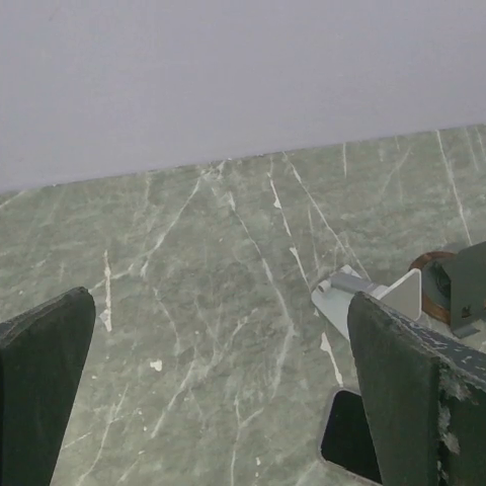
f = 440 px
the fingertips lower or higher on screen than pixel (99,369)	higher
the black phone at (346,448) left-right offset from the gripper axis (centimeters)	right 10.8
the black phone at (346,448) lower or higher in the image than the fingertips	lower
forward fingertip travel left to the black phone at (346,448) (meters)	0.030
